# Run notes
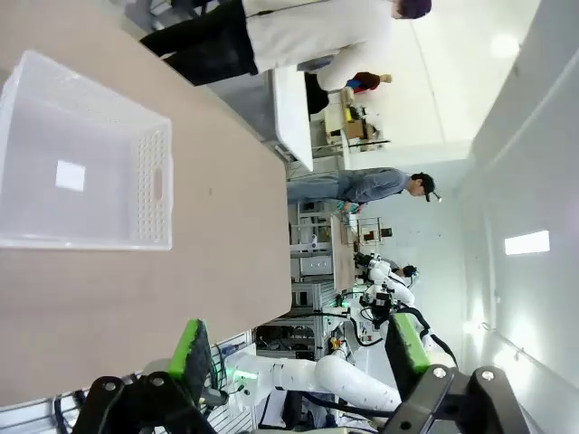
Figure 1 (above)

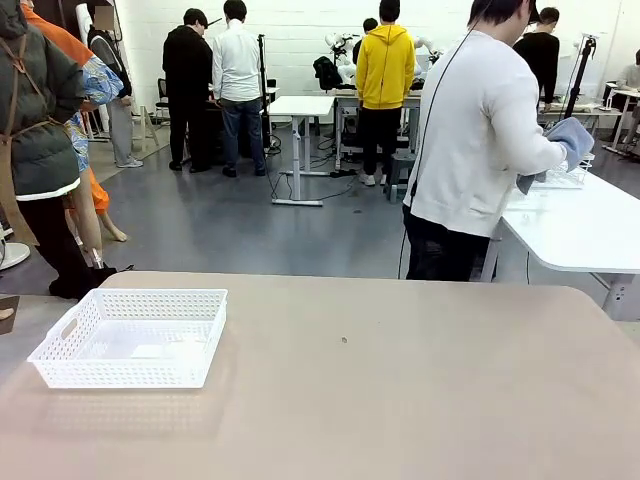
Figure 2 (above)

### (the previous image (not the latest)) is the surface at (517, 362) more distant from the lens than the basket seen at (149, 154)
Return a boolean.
True

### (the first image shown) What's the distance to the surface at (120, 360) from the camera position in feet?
1.4

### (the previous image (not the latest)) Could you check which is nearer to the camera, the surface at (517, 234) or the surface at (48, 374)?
surface at (48, 374)

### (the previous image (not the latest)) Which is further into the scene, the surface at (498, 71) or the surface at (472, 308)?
surface at (472, 308)

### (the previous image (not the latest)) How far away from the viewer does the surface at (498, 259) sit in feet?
10.8

